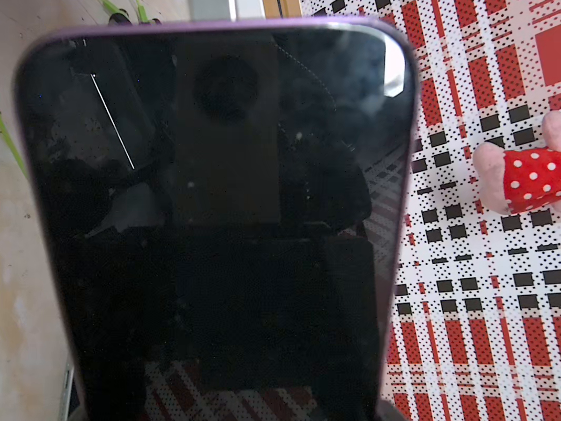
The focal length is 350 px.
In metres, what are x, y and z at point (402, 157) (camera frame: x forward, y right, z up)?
(0.073, 0.023, 0.009)

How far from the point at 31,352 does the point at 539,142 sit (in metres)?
0.634

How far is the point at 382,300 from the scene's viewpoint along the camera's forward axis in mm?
81

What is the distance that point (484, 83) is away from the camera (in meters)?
0.572

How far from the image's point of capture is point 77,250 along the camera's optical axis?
6.9 cm

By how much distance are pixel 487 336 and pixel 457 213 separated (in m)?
0.185

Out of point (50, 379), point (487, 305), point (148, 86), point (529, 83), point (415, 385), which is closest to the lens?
point (148, 86)

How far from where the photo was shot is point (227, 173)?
69 mm

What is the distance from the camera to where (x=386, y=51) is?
0.223 ft

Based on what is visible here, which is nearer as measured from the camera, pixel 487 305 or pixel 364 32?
pixel 364 32

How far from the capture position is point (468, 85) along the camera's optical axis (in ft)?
1.910

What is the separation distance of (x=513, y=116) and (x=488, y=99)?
0.039m

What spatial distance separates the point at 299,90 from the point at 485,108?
1.957 ft

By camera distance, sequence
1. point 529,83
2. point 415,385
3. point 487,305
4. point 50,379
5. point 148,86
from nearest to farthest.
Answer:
point 148,86
point 50,379
point 529,83
point 487,305
point 415,385

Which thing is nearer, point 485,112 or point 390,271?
point 390,271

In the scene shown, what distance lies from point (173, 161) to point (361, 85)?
37 millimetres

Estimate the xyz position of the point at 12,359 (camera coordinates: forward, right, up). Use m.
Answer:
(0.154, -0.134, -0.069)

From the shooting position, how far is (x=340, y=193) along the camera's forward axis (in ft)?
0.243

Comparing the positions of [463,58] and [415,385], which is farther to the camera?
[415,385]

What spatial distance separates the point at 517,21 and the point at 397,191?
60.5 cm

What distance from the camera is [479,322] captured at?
0.593 m

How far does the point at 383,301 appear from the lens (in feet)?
0.266

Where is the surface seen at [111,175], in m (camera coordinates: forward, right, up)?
(0.065, -0.033, 0.006)
